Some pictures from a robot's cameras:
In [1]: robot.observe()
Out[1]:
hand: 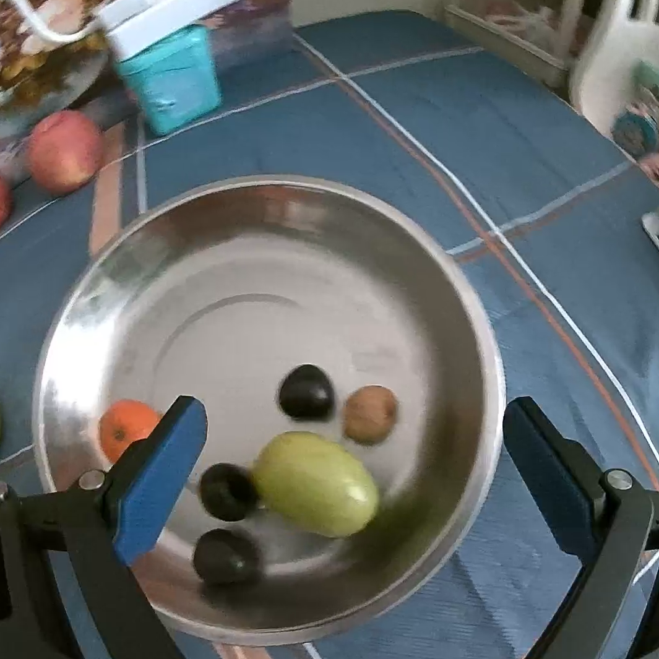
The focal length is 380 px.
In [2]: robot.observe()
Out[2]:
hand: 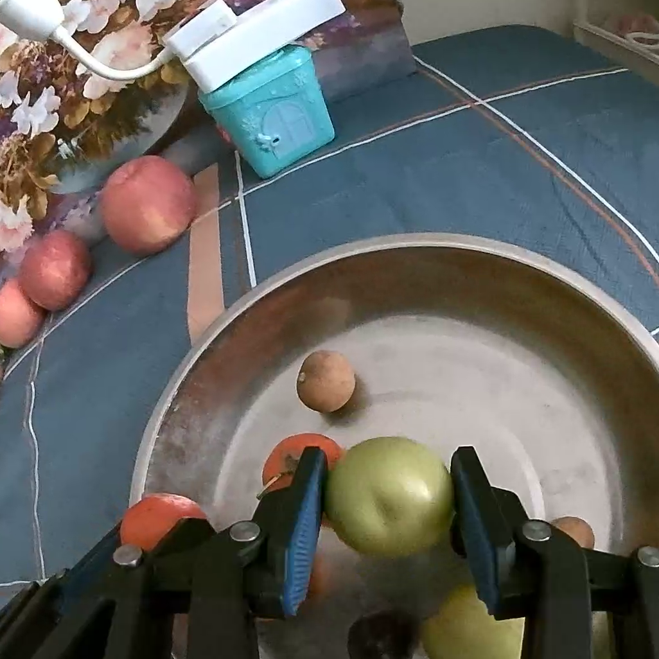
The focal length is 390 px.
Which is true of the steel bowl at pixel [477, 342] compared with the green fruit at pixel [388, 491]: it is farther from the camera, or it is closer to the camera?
farther
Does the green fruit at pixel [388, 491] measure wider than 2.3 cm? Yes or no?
Yes
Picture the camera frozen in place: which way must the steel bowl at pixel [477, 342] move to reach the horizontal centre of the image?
left
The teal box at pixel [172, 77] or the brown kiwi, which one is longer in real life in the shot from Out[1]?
teal box
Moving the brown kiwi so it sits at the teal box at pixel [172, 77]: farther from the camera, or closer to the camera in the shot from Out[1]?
farther
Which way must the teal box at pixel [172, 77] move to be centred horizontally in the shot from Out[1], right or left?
right
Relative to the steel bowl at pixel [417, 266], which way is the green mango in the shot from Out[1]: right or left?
left
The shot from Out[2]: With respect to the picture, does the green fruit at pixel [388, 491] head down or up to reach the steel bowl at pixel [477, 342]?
up
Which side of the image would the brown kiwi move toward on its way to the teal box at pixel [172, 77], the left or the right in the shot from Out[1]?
left
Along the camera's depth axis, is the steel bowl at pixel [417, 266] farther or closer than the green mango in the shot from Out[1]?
farther
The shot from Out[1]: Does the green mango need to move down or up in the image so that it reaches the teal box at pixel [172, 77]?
up
